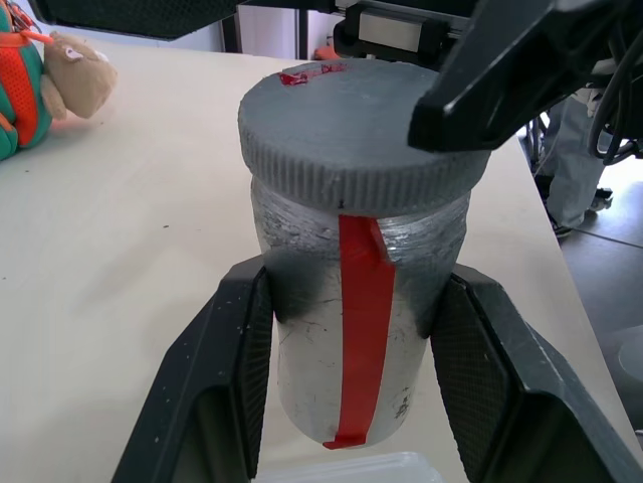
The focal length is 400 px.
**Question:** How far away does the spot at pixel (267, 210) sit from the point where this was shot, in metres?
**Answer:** around 0.073 metres

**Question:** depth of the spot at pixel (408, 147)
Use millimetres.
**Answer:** around 63 millimetres

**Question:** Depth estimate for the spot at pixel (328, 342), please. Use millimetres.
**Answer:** around 82 millimetres

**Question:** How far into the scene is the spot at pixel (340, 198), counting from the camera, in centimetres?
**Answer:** around 6.2 centimetres

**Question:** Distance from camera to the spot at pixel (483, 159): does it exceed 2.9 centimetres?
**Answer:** yes

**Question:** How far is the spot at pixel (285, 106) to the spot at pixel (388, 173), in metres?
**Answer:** around 0.028 metres

